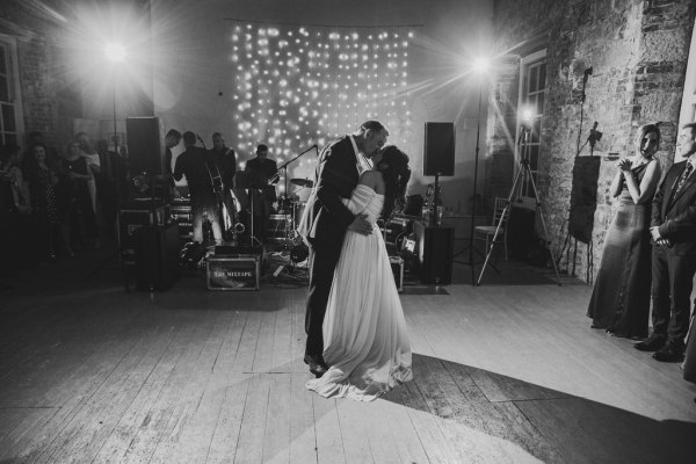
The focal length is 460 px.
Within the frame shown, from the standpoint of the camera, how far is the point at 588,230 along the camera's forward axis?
5496 mm

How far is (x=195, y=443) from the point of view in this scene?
231cm

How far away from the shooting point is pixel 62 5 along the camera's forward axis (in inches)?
304

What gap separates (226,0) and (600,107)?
611 centimetres

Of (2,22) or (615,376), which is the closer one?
(615,376)

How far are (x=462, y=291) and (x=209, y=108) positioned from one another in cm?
545

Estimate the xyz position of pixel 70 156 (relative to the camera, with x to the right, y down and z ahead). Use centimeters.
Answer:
(-407, -111, 675)

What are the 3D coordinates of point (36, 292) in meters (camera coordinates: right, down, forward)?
(-3.27, 0.64, 4.84)

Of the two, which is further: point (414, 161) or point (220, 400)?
point (414, 161)

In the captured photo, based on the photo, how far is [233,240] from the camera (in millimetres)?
6605

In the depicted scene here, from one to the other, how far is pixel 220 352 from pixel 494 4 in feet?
25.3

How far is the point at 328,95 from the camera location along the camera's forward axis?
27.0ft

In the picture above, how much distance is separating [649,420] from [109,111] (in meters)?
9.17

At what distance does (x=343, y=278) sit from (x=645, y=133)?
8.69 feet

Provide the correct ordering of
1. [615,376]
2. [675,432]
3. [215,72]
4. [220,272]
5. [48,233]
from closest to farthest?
[675,432] < [615,376] < [220,272] < [48,233] < [215,72]

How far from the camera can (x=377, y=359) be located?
302 centimetres

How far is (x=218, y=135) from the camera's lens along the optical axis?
6.52 metres

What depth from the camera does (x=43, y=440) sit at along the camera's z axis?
2.31 metres

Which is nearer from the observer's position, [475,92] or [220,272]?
[220,272]

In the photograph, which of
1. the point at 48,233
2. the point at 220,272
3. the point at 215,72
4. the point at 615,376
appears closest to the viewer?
the point at 615,376

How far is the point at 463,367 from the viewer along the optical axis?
324 cm

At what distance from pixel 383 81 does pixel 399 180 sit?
534 cm

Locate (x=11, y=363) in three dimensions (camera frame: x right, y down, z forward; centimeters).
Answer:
(-233, 91, 318)
